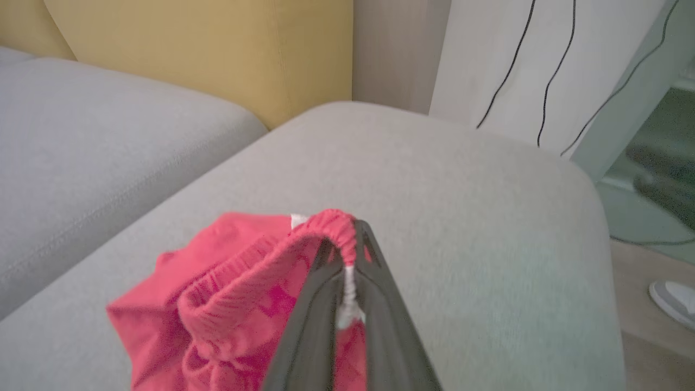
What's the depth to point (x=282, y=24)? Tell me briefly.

Looking through the camera, point (x=282, y=24) is about 20.4 inches away.

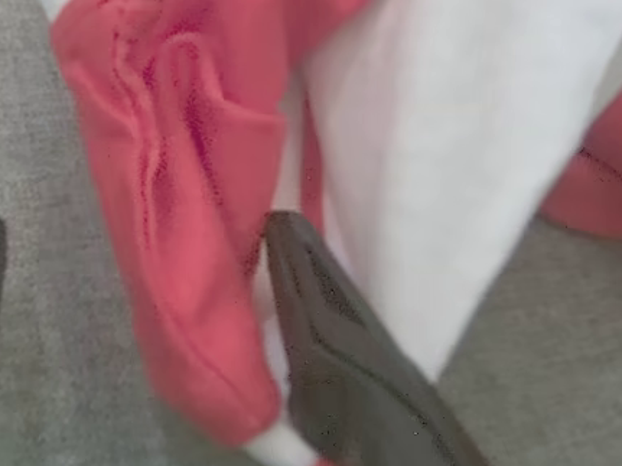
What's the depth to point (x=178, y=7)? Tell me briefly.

Looking through the camera, point (x=178, y=7) is about 4.0 inches away.

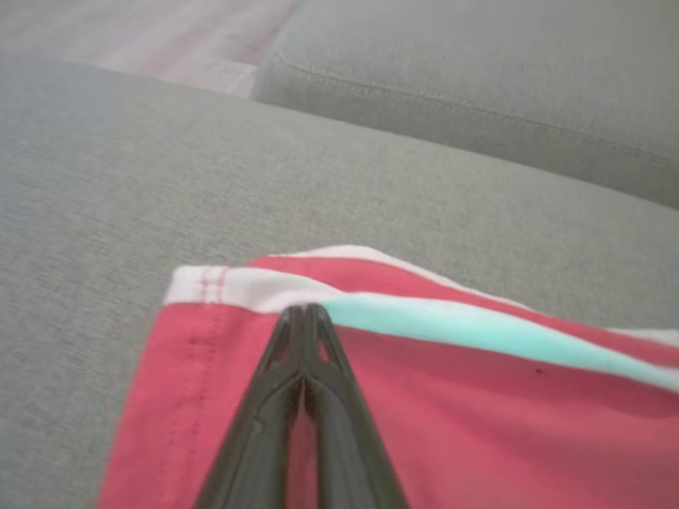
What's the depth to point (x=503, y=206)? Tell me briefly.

Looking through the camera, point (x=503, y=206) is about 8.6 inches away.

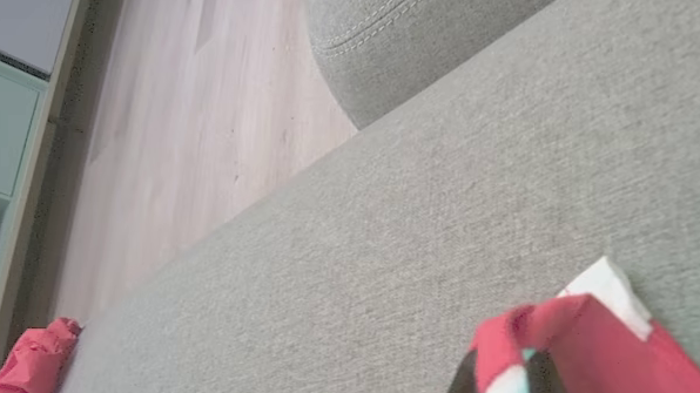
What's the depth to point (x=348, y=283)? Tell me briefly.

Looking through the camera, point (x=348, y=283) is about 8.2 inches away.

